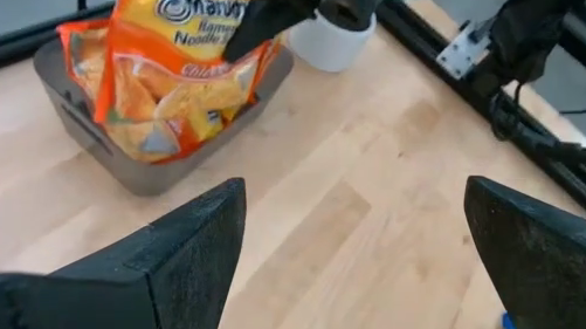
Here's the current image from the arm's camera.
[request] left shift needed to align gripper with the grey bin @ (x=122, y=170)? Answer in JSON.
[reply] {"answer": true}
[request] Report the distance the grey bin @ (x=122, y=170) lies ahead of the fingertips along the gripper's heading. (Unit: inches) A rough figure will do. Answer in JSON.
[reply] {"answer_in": 7}
